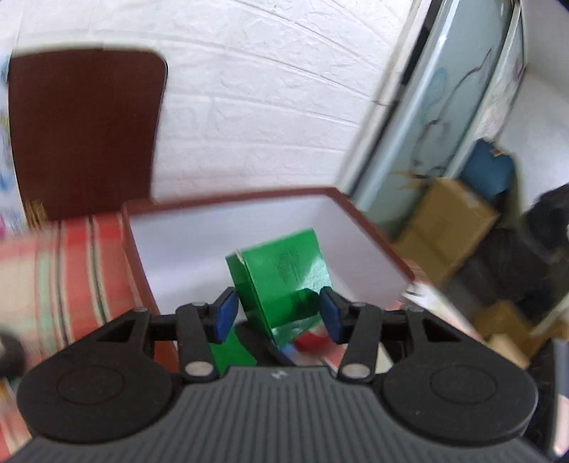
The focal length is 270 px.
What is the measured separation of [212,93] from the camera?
0.351 m

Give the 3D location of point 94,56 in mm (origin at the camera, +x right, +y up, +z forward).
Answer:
(-209, 198, 198)

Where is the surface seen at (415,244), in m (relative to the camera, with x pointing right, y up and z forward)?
(0.677, -0.071, 1.175)

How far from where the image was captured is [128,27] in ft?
0.695

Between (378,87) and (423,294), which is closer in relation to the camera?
(423,294)

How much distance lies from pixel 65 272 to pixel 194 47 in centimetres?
33.0

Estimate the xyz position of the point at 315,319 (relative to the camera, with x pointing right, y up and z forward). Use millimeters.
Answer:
(21, -49, 140)

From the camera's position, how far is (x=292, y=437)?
0.040m

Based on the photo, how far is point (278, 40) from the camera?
0.342 meters

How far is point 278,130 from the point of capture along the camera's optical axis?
47.4 cm

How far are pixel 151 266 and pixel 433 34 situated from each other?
82.8 cm

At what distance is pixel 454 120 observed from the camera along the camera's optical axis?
0.890 metres

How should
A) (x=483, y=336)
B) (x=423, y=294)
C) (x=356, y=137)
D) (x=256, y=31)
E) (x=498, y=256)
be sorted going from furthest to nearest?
(x=498, y=256) > (x=483, y=336) > (x=356, y=137) > (x=423, y=294) > (x=256, y=31)

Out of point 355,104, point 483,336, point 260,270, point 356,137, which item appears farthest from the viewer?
point 483,336

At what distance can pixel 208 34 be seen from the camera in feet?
0.919

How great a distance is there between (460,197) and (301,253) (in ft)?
3.785

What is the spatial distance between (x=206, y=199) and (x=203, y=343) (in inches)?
8.02

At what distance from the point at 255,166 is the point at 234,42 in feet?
0.795

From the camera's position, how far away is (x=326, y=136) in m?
0.561

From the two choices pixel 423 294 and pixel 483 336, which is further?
pixel 483 336

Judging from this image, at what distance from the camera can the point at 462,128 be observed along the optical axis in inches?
40.31

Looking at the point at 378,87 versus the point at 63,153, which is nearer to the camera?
the point at 63,153

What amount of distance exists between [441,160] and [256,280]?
4.274 ft
